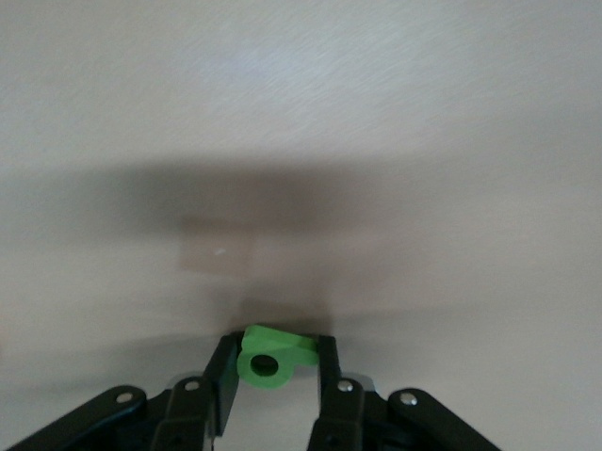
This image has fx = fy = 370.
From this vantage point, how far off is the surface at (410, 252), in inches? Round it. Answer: 6
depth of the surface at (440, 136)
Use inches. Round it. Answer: 6
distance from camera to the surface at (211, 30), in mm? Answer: 130
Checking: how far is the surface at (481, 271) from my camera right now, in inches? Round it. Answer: 6
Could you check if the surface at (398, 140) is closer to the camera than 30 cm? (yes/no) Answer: Yes
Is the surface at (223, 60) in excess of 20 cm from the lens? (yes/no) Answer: No
